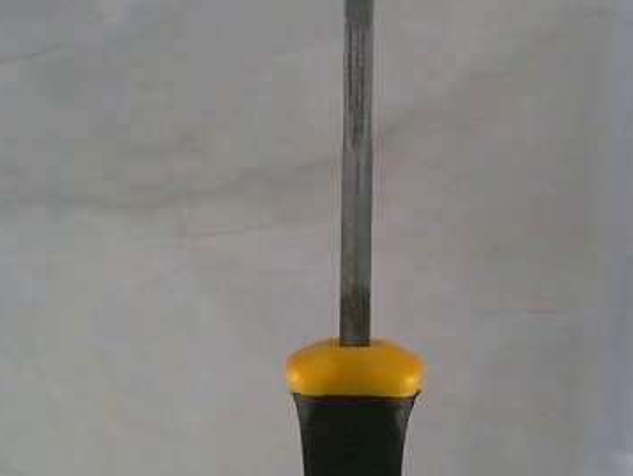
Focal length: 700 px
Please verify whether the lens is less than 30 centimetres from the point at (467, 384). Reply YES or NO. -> YES
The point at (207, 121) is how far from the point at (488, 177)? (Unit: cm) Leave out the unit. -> 9.2
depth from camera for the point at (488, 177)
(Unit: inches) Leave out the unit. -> 8.9
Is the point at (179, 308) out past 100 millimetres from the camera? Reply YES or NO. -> YES
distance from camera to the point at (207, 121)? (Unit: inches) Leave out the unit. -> 8.8
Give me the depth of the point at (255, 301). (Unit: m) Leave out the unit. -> 0.216
